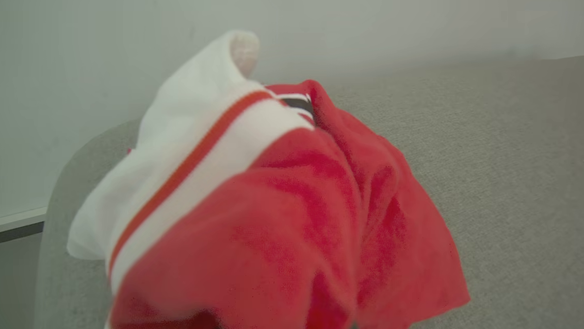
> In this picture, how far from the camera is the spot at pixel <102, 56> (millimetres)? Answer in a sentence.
The z-distance from the camera to the spot at pixel <102, 56> is 286 millimetres.
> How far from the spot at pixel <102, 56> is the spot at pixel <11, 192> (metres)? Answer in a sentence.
From the spot at pixel <11, 192> to the spot at pixel <102, 56> it is 0.295 metres.
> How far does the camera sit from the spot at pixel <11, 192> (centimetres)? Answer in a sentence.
The spot at pixel <11, 192> lies at roughly 37.1 centimetres from the camera.
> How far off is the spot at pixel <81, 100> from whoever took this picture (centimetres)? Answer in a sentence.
In this image, the depth of the spot at pixel <81, 100> is roughly 31.7 centimetres.
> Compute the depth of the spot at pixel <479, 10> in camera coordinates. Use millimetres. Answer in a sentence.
Looking through the camera, the spot at pixel <479, 10> is about 389 millimetres away.
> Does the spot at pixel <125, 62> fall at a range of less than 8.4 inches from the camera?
No.
